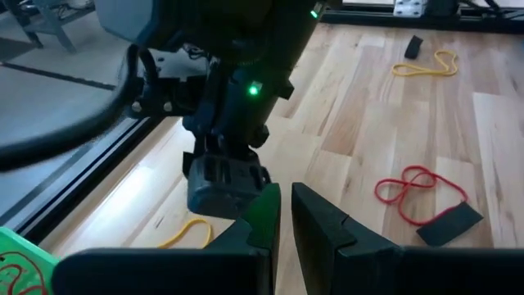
Relative to the camera, the green basket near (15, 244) sits at a depth of 0.213 m.
The lateral offset of the green basket from the gripper fingertips is 0.212 m left.
Judging by the wrist camera, the tool tip reaches alignment with the green basket by moving down.
